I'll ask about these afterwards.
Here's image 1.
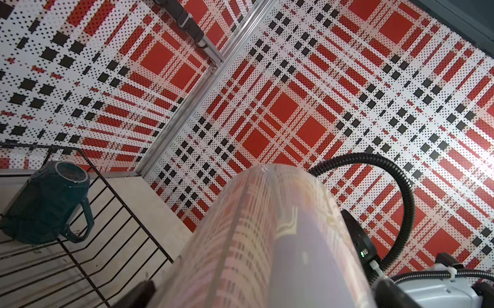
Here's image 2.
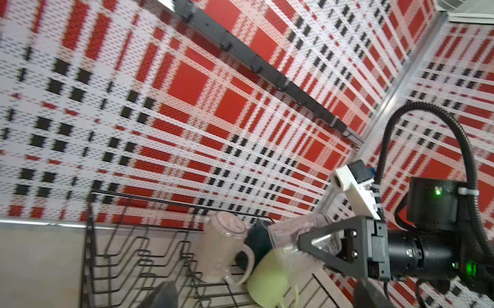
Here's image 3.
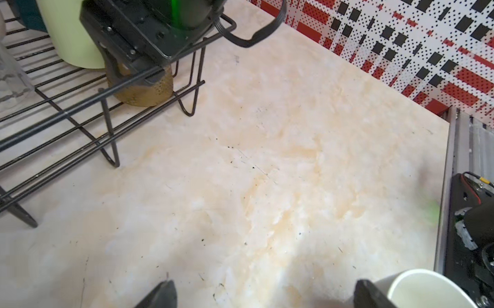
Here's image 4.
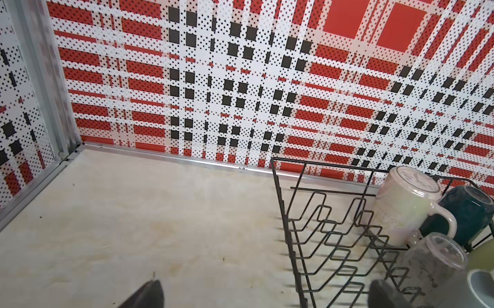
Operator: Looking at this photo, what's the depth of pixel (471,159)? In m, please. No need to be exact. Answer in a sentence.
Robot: From the viewpoint of this photo, pixel (471,159) is 0.59m away.
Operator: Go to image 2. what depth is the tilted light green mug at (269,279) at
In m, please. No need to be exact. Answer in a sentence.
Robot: The depth of the tilted light green mug at (269,279) is 0.49m.
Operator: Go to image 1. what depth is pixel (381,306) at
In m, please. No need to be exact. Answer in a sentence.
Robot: The z-distance from the camera to pixel (381,306) is 0.08m.
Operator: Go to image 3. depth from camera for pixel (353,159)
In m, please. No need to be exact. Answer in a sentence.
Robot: From the lens, pixel (353,159) is about 0.34m away.
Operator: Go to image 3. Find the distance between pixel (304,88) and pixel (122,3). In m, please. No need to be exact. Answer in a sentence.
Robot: The actual distance between pixel (304,88) and pixel (122,3) is close to 0.31m.
